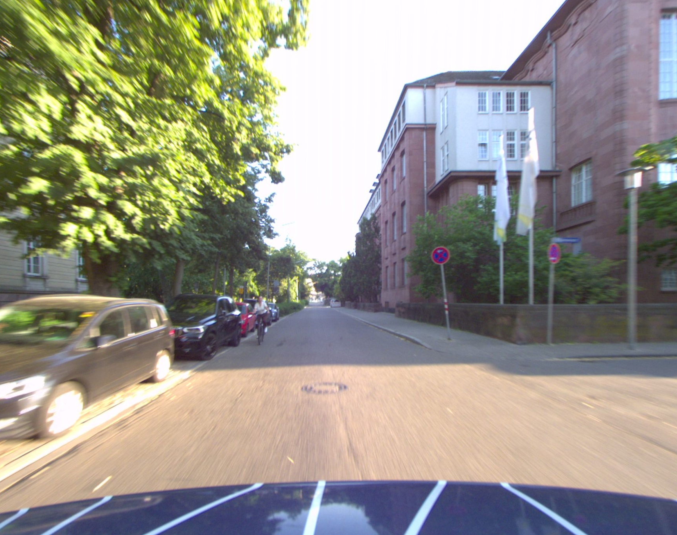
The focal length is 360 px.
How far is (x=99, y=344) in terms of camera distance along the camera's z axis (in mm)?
4864

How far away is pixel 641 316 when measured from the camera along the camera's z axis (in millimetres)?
11359

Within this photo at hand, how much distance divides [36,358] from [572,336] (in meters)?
12.9

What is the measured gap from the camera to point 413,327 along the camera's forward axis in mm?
18808

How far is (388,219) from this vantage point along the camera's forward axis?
121 feet

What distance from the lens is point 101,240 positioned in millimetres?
9675

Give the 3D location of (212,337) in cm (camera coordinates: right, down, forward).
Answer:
(-351, 194, 957)

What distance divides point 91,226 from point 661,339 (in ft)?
55.2

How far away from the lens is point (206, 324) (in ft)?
30.9

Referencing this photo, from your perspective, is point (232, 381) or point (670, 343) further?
point (670, 343)

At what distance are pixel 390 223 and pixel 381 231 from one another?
9.92 metres

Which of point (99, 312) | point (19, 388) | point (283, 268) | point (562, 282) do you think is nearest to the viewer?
point (19, 388)

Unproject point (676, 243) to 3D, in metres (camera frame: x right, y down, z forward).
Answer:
(15.11, -0.98, 16.90)

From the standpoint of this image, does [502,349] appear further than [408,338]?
No

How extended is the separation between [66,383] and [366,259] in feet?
133

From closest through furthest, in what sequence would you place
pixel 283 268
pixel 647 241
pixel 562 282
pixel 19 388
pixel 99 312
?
pixel 19 388
pixel 99 312
pixel 562 282
pixel 647 241
pixel 283 268

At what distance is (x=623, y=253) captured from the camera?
1889cm

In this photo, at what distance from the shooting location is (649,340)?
11.3 m

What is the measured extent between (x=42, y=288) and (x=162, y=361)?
78.5 ft

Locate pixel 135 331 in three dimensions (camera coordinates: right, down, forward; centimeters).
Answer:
(-354, 112, 595)

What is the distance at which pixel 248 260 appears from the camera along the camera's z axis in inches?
1065

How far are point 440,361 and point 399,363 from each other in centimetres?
111
